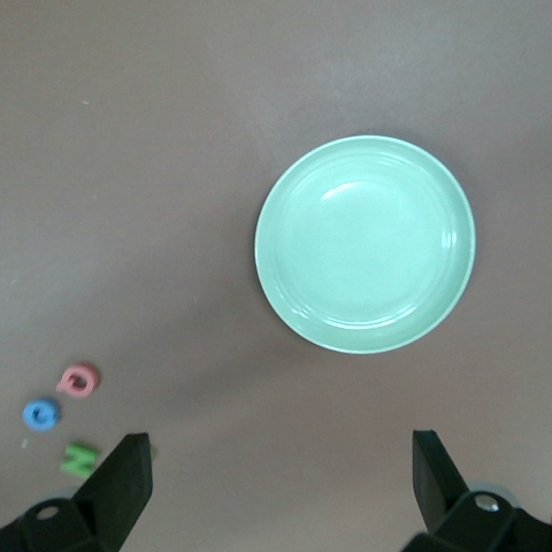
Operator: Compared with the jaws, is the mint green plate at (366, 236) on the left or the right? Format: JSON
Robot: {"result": "right"}
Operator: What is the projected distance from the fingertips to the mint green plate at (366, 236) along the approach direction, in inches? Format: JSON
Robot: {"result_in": 10.4}
